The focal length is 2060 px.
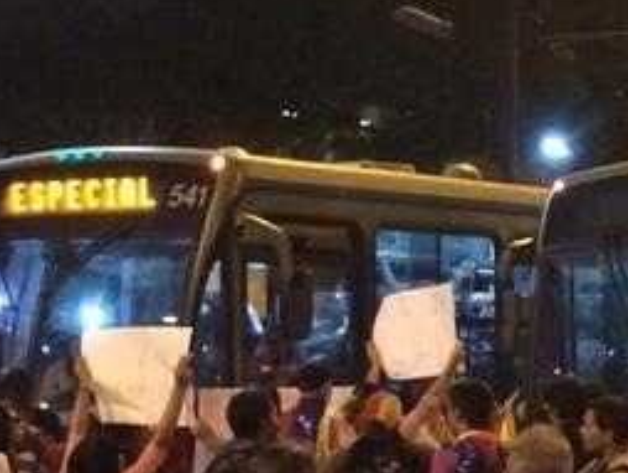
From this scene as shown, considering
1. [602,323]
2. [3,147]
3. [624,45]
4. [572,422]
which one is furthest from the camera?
[3,147]

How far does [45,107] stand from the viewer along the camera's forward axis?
126ft

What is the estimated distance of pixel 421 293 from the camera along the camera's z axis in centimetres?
1137

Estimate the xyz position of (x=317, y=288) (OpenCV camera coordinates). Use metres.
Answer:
(0.03, 0.35, 14.06)

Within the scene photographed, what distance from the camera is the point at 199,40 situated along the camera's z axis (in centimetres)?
3461

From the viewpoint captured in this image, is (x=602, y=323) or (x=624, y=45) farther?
(x=624, y=45)

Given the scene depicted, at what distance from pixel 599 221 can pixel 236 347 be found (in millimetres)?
2493

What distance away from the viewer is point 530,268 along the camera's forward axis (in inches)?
629

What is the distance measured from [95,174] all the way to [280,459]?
27.3 ft

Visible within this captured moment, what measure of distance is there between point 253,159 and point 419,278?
205cm

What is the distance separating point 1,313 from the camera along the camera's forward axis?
13.7 meters

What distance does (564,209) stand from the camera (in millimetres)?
13632

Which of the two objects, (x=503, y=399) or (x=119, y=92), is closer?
(x=503, y=399)

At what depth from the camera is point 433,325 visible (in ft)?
37.3

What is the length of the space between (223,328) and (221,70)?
2128 cm

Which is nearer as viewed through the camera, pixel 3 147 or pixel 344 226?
pixel 344 226

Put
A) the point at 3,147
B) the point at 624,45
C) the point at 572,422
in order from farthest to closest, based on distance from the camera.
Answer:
1. the point at 3,147
2. the point at 624,45
3. the point at 572,422

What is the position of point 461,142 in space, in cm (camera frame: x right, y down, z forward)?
(220, -140, 3068)

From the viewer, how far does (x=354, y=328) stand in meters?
14.3

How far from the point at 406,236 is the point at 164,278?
90.4 inches

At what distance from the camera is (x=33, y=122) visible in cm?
3869

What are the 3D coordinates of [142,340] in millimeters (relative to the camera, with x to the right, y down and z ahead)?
(-739, 448, 8965)

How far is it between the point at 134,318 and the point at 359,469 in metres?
3.96
